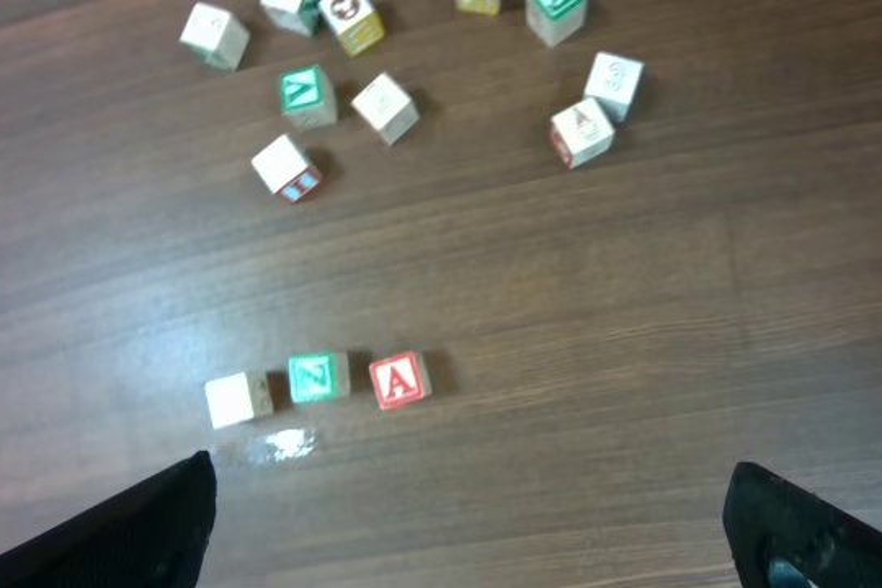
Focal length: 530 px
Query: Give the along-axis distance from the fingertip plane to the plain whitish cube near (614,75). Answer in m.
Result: Estimated 0.299 m.
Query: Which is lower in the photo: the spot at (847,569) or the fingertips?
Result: In the photo, the spot at (847,569) appears lower than the fingertips.
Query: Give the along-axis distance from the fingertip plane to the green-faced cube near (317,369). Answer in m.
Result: Estimated 0.217 m.
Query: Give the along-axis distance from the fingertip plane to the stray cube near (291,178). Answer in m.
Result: Estimated 0.286 m.
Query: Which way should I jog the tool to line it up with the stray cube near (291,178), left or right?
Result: Left, no doubt.
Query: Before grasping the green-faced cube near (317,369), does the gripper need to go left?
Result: yes
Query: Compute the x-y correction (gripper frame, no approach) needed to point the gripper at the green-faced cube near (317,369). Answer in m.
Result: The alignment correction needed for the green-faced cube near (317,369) in the gripper frame is 0.100 m to the left and 0.116 m down.
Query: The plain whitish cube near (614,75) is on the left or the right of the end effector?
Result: Easy: right.
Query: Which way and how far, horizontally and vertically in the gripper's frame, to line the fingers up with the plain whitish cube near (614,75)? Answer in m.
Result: Move 0.092 m to the right and 0.057 m up.
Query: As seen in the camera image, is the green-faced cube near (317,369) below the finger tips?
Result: No.
